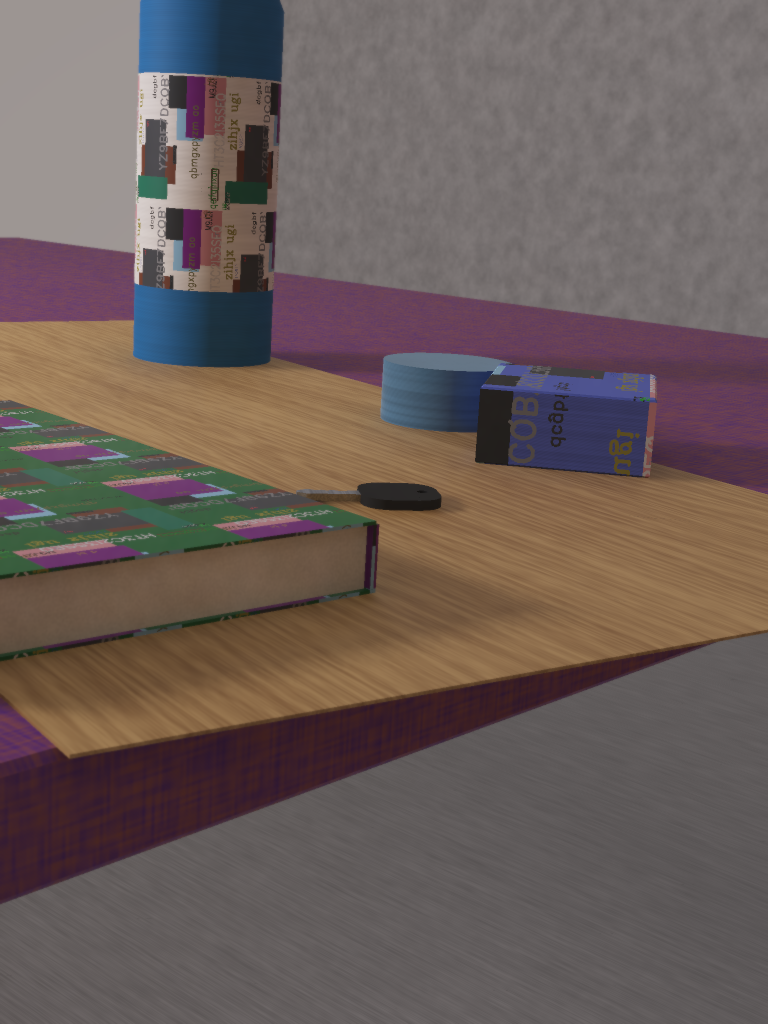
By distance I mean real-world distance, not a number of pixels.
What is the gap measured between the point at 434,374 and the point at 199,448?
0.12 meters

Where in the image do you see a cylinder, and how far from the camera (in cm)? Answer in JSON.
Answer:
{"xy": [434, 390], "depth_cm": 65.8}

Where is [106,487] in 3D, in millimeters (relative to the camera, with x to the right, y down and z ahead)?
(-78, -7, 427)

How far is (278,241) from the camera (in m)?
5.82

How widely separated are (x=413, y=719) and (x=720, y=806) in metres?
1.82

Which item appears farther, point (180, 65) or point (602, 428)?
point (180, 65)

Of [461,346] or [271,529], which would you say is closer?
[271,529]

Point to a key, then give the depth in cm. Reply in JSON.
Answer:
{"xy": [383, 496], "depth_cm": 51.3}

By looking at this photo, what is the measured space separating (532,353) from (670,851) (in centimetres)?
115.8

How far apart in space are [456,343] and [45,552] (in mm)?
657

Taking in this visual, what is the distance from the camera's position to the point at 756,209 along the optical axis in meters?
4.16

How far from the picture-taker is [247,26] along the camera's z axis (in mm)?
780

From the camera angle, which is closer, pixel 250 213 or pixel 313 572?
pixel 313 572

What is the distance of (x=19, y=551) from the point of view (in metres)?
0.36

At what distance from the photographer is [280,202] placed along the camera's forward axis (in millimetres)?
5784

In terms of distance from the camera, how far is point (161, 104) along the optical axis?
0.79 m

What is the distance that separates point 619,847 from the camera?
1954 mm

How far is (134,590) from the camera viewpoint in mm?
363

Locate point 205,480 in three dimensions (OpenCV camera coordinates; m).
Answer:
(-0.052, -0.009, 0.444)
